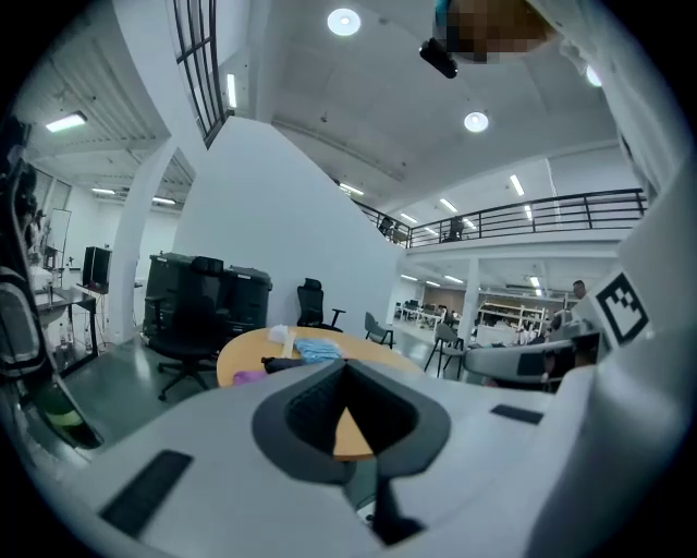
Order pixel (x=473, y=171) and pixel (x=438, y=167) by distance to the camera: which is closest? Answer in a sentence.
Pixel (x=473, y=171) is in front.
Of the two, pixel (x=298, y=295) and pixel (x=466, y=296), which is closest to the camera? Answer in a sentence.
That's pixel (x=298, y=295).
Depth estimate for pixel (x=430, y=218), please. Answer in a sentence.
It's 20.6 ft away.
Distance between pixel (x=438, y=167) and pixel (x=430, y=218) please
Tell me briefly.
Around 8.4 ft, point to point.
